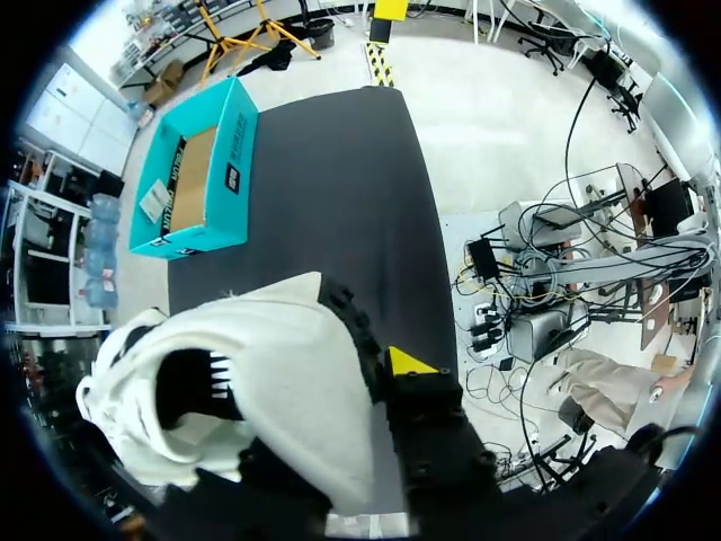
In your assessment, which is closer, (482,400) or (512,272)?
(512,272)

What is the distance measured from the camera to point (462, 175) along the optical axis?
1255 mm

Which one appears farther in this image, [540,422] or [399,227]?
[540,422]

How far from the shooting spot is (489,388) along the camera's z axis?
3.696ft

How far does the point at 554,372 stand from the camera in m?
1.094

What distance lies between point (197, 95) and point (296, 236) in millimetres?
489

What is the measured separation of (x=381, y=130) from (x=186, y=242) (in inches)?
19.72

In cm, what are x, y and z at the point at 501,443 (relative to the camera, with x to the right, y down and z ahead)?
(92.6, 121.0, 106.8)

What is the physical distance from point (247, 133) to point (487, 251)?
3.671 ft

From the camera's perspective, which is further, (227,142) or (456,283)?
(456,283)

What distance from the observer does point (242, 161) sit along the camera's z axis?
0.459m

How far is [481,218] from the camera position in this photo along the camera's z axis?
3.659ft

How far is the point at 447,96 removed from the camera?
134.4cm

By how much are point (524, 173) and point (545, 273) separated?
0.761 meters

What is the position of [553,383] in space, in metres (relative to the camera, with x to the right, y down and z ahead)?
(1.273, 0.800, 1.074)

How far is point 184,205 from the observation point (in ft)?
1.626

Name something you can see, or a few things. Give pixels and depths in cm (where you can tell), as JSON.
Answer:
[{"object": "shoe", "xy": [260, 384]}, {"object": "shoebox", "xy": [231, 169], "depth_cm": 41.2}]

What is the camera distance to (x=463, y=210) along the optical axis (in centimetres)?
122.0
